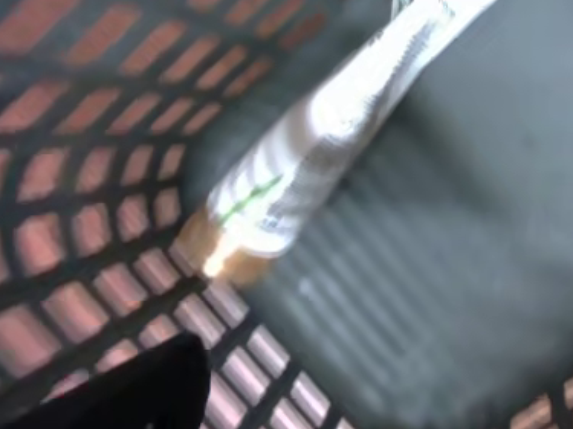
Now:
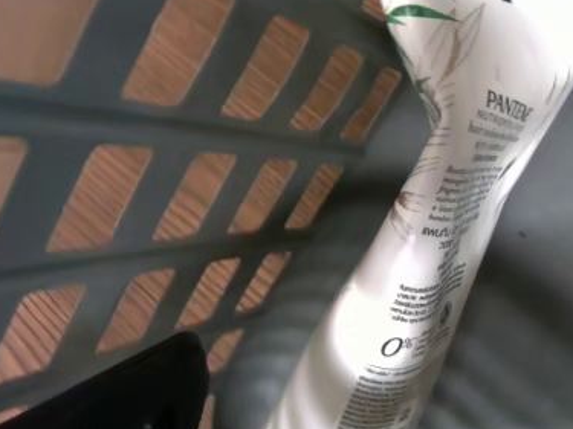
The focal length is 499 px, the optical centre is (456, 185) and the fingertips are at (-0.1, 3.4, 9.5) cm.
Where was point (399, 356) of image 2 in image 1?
[348, 132]
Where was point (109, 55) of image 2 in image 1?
out of view
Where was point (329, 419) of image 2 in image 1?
[296, 154]
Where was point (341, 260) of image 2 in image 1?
[300, 81]
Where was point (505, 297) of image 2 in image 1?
[405, 132]
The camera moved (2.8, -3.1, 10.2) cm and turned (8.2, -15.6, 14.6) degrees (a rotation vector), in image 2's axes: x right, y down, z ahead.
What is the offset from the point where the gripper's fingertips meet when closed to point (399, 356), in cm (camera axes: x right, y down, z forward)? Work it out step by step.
Same point in image 1: (348, 132)
Lens distortion: small
Corrected for the turn = (348, 132) rotated by (-8.2, 15.6, -14.6) degrees = (484, 215)
Parallax in y = 215 − 356 = -141 px
Pixels from centre = 215 − 185 = 30 px
Depth = (focal length × move down − pixels from centre × move ahead) / parallax = (499 × (-3.1) − 30 × 10.2) / (-141) = (-1546.9 − 306) / (-141) = -1852.9 / (-141) = 13.1 cm
Right of the camera = (x − centre x) × depth / focal length = (399 − 456) × 13.1 / 499 = -1.5 cm
Down from the camera = (y − centre y) × depth / focal length = (356 − 185) × 13.1 / 499 = 4.5 cm
From the fingertips = (right, down, depth) − fingertips = (-1.5, 4.5, 13.1) − (-0.1, 3.4, 9.5) = (-1.4, 1.1, 3.6) cm
Would closing now pinch that exact spot? no
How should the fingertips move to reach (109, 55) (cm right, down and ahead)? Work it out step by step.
Same point in image 1: out of view, so can't triangulate
Estimated depth ≈ 8.3 cm
Right of the camera = (x − centre x) × depth / focal length = (109 − 456) × 8.3 / 499 = -5.8 cm
Down from the camera = (y − centre y) × depth / focal length = (55 − 185) × 8.3 / 499 = -2.2 cm
From the fingertips = (right, down, depth) − fingertips = (-5.8, -2.2, 8.3) − (-0.1, 3.4, 9.5) = (-5.7, -5.6, -1.2) cm
Would closing now pinch that exact spot? no
